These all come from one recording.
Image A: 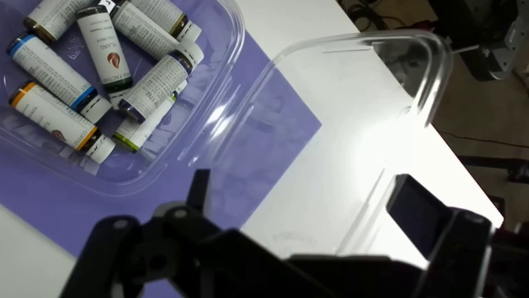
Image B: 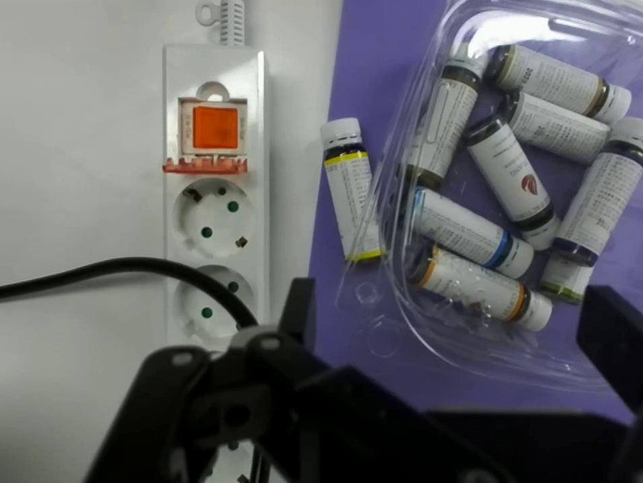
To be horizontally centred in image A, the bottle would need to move right.
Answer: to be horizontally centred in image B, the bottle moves left.
